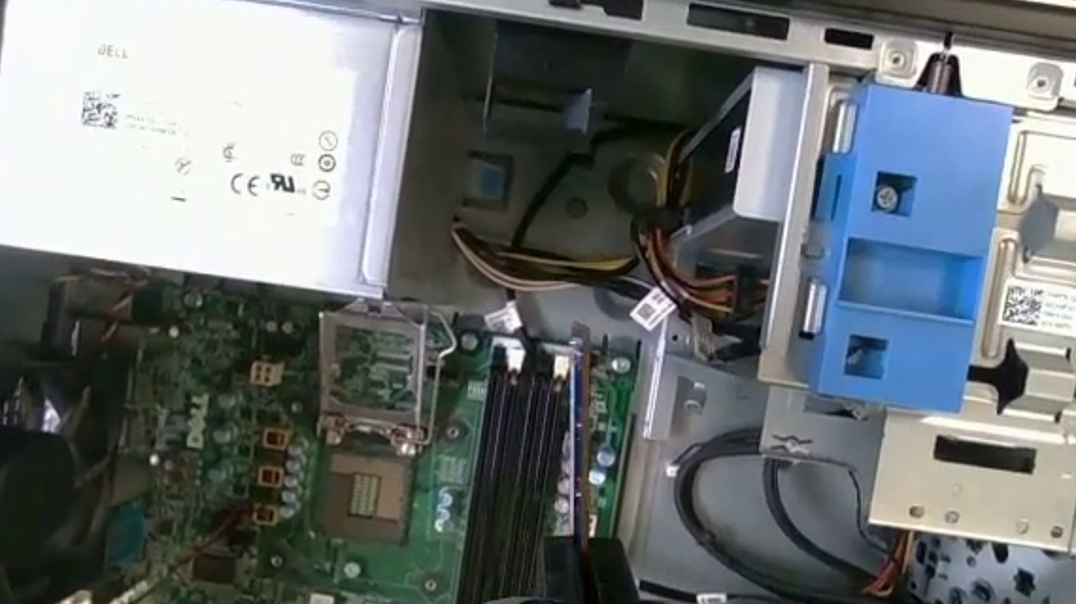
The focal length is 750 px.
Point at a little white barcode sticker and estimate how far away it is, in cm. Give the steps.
Location: (1048, 301)
Edges: (1042, 332), (1051, 284)
Size in the image = √((1051 − 1042)² + (332 − 284)²) = 49 px
Real size ≈ 1.4 cm
Depth = focal length × real size / size in the image = 750 × 1.4 / 49 = 21.4 cm
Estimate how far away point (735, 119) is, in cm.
22.0
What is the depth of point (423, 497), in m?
0.358
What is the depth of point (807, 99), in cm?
19.9
